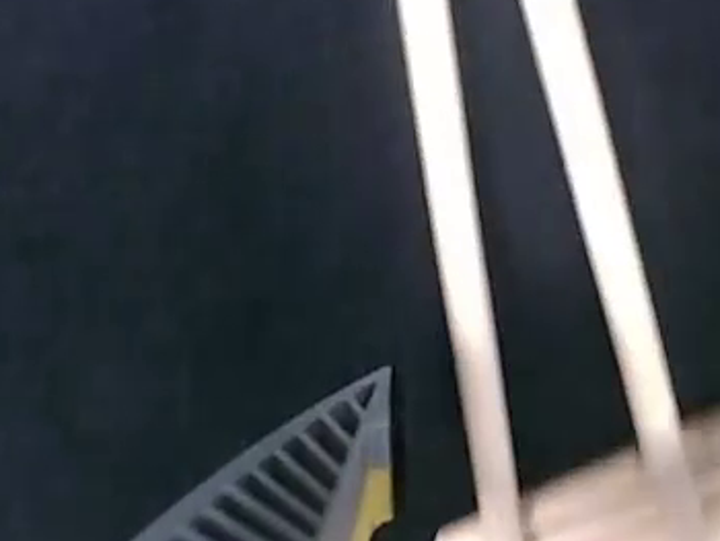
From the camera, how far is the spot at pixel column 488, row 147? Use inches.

4.6

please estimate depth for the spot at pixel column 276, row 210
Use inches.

4.9

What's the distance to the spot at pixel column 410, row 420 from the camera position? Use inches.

5.4

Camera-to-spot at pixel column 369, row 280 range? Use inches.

5.0

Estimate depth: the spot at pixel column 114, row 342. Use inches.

5.4

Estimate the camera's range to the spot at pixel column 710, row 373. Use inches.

5.1

